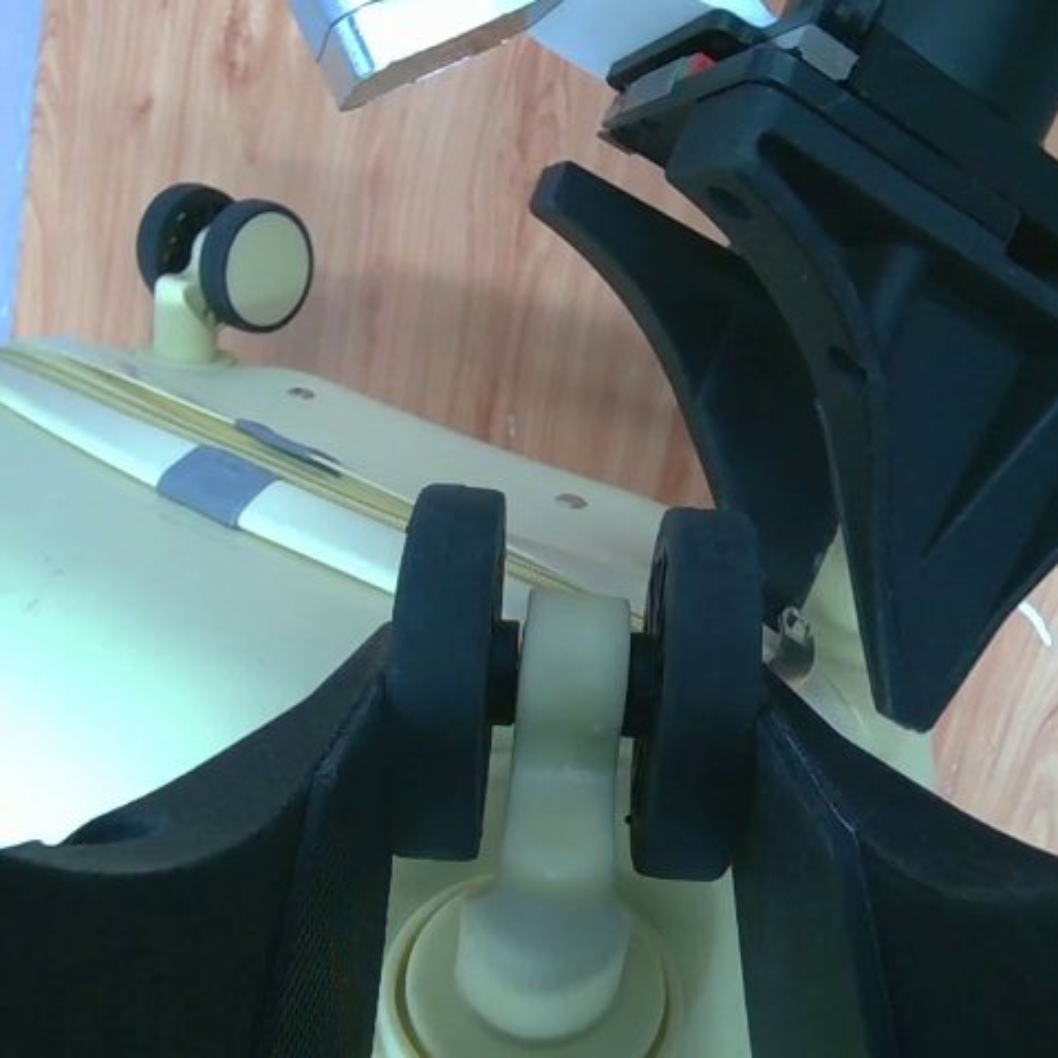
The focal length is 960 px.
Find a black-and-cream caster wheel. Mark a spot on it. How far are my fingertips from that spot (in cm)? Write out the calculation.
Where the fingertips would meet: at (589, 658), depth ≈ 14.9 cm
Black-and-cream caster wheel: at (691, 770), depth ≈ 11.8 cm
Forward = object depth - fingertip depth = 11.8 - 14.9 = -3.1 cm
Right of the fingertips ≈ 1.3 cm
Down from the fingertips ≈ 1.0 cm
Distance = sqrt(forward^2 + right^2 + down^2) = sqrt((-3.1)^2 + 1.3^2 + 1.0^2) = 3.5 cm
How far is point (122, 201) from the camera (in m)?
0.54
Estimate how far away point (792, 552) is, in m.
0.23
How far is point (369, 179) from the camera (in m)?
0.48
